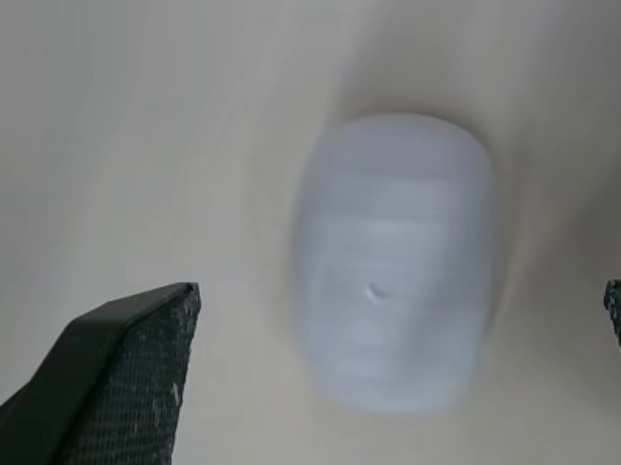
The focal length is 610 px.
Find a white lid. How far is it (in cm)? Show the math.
Pixel: (392, 283)
Edge pixels: (379, 409), (408, 114)
Size in the image = √((408 - 379)² + (409 - 114)²) = 296 px
Real size ≈ 6.0 cm
Distance from the camera = focal length · real size / size in the image = 610 · 6.0 / 296 = 12.4 cm
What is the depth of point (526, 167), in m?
0.12
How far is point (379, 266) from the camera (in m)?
0.12
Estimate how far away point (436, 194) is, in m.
0.12
